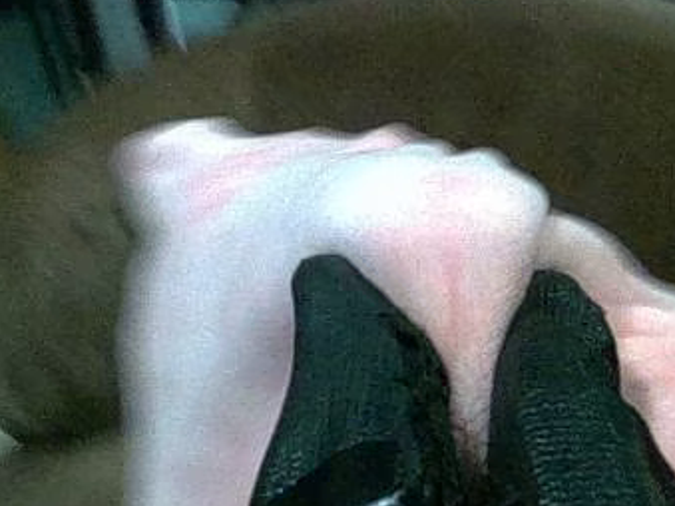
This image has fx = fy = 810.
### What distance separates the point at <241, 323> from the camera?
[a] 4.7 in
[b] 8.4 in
a

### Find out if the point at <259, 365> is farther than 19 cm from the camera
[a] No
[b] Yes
a

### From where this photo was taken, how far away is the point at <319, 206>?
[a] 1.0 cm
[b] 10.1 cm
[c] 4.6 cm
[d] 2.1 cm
b

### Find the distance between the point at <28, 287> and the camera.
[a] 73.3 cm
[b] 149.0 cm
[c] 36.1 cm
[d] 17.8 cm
a

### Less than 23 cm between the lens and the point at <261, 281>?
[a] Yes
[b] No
a

